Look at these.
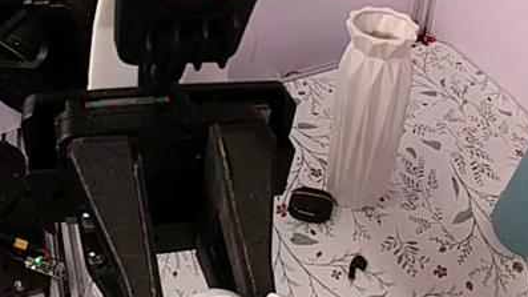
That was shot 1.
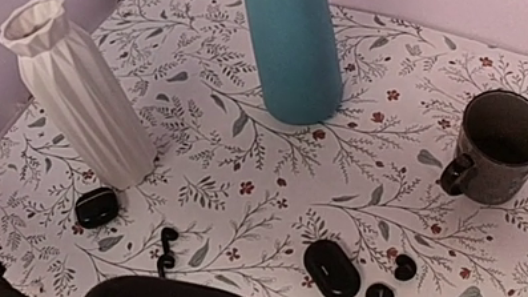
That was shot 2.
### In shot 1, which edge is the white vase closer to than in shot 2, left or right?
right

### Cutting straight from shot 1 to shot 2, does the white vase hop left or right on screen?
left

